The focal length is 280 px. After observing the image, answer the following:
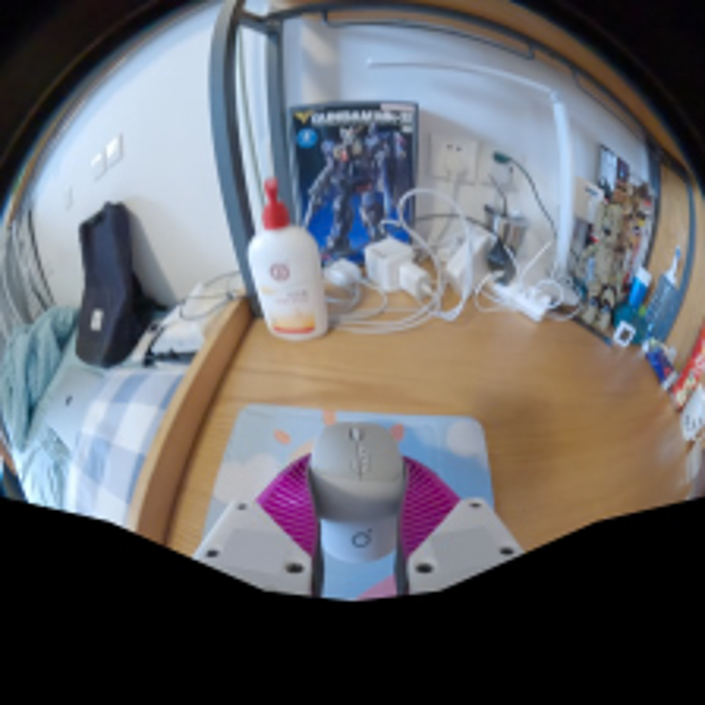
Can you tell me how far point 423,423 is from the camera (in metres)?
0.27

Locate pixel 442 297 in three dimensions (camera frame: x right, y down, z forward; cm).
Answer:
(13.8, -8.4, 40.7)

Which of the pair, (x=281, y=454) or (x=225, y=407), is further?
(x=225, y=407)

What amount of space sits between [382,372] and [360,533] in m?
0.21

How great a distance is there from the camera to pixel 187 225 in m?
0.51

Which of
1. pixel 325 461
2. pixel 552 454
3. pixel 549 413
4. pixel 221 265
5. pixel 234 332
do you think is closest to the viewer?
pixel 325 461

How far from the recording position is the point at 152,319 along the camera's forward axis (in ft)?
2.10

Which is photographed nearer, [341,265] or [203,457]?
[203,457]

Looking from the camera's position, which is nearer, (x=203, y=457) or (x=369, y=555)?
(x=369, y=555)

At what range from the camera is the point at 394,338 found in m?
0.35

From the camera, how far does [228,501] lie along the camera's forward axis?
0.21 meters

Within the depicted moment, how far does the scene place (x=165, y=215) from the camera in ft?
1.58

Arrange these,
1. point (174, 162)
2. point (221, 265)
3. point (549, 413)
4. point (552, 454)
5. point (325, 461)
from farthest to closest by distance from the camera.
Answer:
1. point (221, 265)
2. point (174, 162)
3. point (549, 413)
4. point (552, 454)
5. point (325, 461)

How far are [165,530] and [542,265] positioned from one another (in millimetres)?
731

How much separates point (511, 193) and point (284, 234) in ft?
1.38

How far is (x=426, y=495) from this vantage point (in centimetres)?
10.5

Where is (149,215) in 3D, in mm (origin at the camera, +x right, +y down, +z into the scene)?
(-510, -341, 475)

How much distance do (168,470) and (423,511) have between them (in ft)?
0.82

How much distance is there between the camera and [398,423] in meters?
0.27

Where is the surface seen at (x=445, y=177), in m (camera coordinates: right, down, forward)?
(0.162, -0.305, 0.393)

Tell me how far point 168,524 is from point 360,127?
0.55 m

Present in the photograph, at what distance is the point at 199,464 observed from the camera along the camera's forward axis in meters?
0.24

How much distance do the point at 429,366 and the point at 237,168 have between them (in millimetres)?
326
